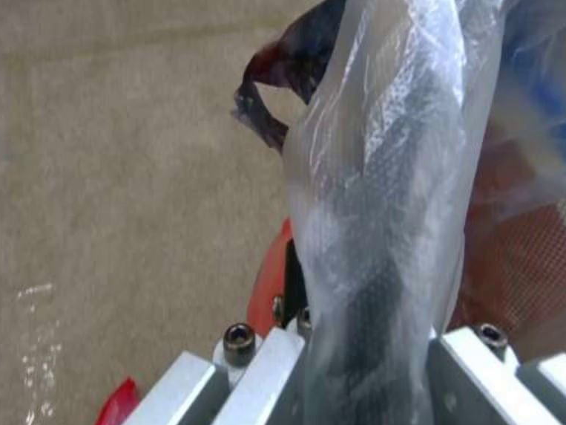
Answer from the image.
[request] From where the camera stands, is the spot at pixel column 138, row 137 or the spot at pixel column 188, row 385 closer? Return JSON.
[reply] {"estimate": "spot at pixel column 188, row 385"}
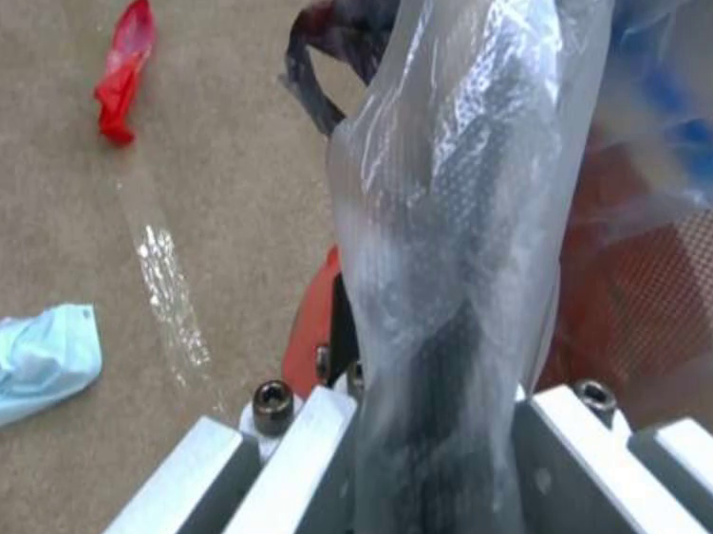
[request] From where the camera stands, is the spot at pixel column 44, row 317 or the spot at pixel column 259, row 38 closer? Return JSON.
[reply] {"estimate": "spot at pixel column 44, row 317"}
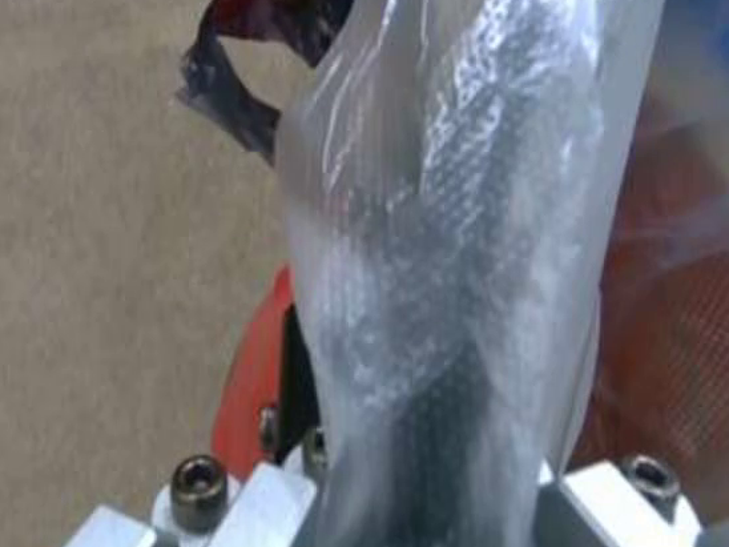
[request] From where the camera stands, is the spot at pixel column 88, row 402 or the spot at pixel column 45, row 75 closer? Return JSON.
[reply] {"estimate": "spot at pixel column 88, row 402"}
